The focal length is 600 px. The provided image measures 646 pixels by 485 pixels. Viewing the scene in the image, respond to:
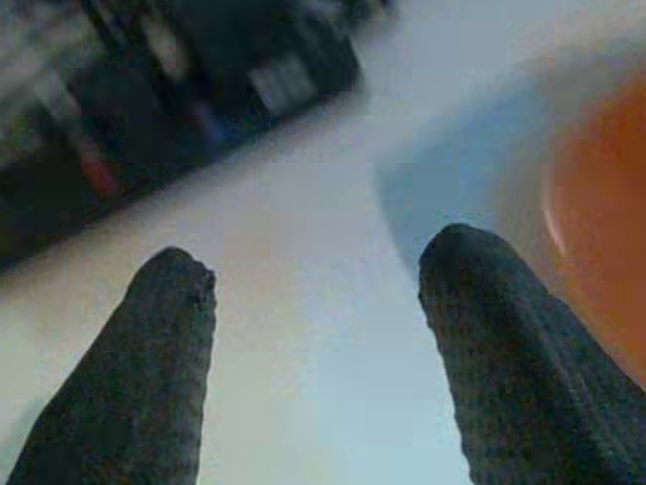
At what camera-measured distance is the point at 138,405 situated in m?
0.064

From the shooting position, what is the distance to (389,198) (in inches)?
9.78

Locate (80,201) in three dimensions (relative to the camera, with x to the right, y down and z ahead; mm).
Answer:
(-109, -18, 259)

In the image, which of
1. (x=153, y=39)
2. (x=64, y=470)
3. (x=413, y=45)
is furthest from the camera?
(x=413, y=45)

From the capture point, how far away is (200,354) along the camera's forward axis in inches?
3.47

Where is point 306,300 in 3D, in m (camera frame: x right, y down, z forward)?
(-0.006, 0.023, 0.226)

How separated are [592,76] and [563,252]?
4.24 inches

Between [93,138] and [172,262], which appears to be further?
[93,138]

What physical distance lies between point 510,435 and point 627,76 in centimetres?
23.2

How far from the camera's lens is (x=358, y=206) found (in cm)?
25.0

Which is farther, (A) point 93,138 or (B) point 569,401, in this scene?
(A) point 93,138

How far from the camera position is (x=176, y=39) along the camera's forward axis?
0.245 metres

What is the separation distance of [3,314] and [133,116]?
10.5cm

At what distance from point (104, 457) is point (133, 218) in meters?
0.227

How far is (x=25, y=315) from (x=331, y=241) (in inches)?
5.39

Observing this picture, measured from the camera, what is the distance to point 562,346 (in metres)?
0.069

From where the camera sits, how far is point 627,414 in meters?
0.063

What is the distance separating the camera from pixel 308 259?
239 millimetres

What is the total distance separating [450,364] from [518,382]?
2.5 centimetres

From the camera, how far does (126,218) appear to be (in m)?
0.273

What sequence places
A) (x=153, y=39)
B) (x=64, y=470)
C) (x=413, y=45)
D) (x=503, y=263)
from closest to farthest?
(x=64, y=470), (x=503, y=263), (x=153, y=39), (x=413, y=45)

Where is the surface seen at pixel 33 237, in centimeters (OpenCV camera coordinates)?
(-12.8, -0.2, 25.4)

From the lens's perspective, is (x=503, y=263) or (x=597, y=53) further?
(x=597, y=53)
